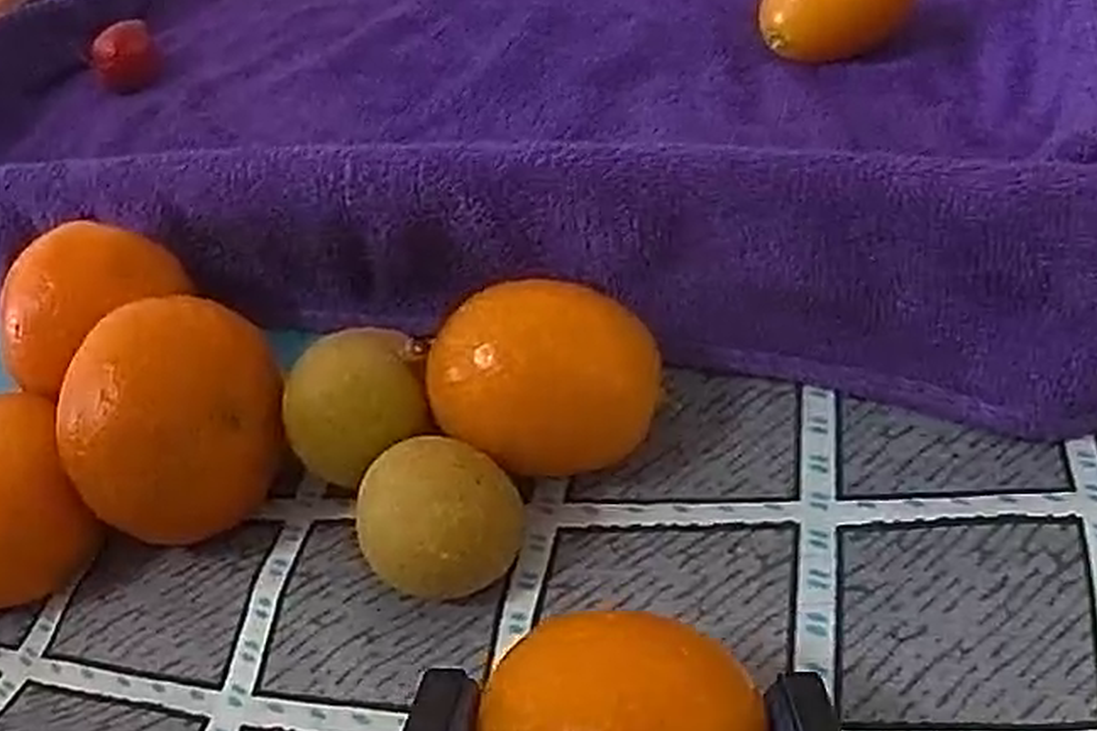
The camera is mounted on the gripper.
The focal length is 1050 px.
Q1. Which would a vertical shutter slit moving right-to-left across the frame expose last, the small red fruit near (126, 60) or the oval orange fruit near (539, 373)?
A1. the small red fruit

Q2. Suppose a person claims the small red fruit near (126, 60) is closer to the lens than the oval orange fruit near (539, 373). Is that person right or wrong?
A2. wrong

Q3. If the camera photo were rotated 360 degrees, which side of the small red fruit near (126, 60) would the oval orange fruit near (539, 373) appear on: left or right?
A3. right

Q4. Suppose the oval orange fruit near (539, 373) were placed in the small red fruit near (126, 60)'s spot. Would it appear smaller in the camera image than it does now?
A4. yes

